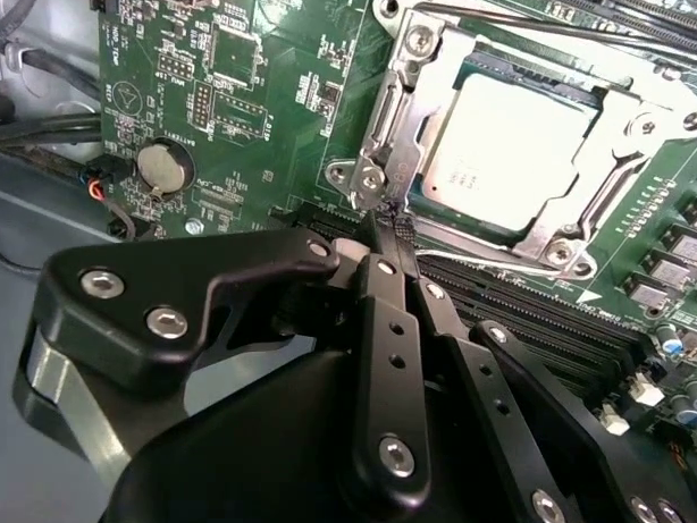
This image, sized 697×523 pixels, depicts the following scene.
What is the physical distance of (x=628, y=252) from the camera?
0.15m

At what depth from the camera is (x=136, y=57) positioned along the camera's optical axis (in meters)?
0.16

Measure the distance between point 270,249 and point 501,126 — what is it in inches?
3.17

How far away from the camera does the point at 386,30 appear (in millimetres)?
134

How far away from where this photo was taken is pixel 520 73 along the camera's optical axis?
0.424 feet

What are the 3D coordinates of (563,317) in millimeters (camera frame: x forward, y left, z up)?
(170, -82, -21)

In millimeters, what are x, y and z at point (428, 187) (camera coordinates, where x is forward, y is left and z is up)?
(149, -27, 24)

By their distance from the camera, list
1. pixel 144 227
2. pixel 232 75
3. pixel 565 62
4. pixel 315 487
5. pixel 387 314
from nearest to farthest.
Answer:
pixel 315 487 < pixel 387 314 < pixel 565 62 < pixel 232 75 < pixel 144 227

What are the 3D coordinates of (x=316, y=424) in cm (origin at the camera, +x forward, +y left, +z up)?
(7.2, 0.5, -2.6)

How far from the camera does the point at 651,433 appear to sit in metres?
0.19

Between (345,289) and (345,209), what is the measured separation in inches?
2.49

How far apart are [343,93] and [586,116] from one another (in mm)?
74

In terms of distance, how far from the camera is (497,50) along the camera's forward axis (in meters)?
0.13

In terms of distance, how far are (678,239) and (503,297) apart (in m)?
0.06

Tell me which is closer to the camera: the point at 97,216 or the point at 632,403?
the point at 632,403

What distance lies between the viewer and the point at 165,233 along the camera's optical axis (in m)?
0.20

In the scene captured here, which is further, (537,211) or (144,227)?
(144,227)

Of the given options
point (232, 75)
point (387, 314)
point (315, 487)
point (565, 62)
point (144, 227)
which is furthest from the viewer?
point (144, 227)

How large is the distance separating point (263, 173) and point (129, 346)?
0.377 feet

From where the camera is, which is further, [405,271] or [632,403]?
[632,403]

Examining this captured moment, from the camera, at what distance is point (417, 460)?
0.213ft

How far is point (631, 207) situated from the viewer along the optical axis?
0.14 metres
